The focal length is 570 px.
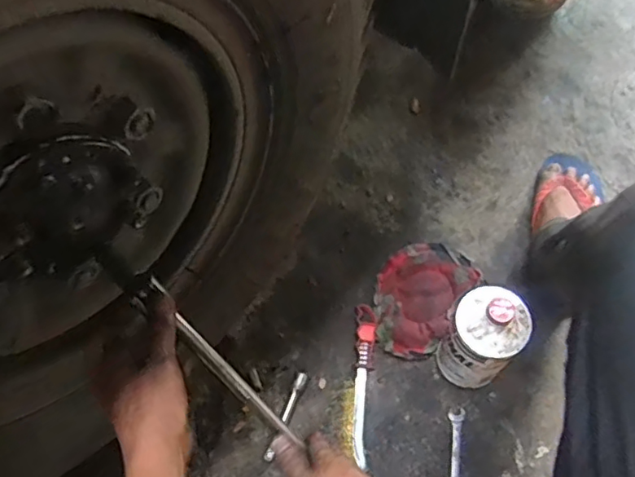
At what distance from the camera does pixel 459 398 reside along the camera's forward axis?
0.782 m

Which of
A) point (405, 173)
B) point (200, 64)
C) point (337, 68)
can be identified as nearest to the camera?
point (200, 64)

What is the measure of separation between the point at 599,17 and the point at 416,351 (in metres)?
0.745

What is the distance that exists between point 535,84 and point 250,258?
0.651 m

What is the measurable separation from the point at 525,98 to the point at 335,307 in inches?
20.24

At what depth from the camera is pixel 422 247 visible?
0.875 meters

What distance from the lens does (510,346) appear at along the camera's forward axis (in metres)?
0.631

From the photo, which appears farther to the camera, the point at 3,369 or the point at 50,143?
the point at 3,369

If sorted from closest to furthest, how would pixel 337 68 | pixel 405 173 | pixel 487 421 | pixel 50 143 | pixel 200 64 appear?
pixel 50 143 → pixel 200 64 → pixel 337 68 → pixel 487 421 → pixel 405 173

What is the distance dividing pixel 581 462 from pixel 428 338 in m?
0.390

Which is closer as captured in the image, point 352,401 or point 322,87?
point 322,87

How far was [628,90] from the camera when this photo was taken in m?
1.000

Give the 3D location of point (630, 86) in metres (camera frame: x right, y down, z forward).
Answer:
(0.559, -0.269, 1.001)

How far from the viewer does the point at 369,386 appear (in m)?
0.792

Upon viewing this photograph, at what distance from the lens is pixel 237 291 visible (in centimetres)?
68.7

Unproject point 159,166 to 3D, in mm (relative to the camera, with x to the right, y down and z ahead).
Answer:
(-150, -68, 550)

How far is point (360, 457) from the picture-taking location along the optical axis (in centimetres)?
74.1

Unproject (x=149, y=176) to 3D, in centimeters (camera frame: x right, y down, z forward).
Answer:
(-15.9, -5.8, 55.1)

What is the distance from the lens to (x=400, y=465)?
2.443 ft

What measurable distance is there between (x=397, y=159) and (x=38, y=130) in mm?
634

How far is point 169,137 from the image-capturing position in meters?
0.534

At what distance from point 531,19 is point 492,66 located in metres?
0.115

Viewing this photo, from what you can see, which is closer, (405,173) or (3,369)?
(3,369)
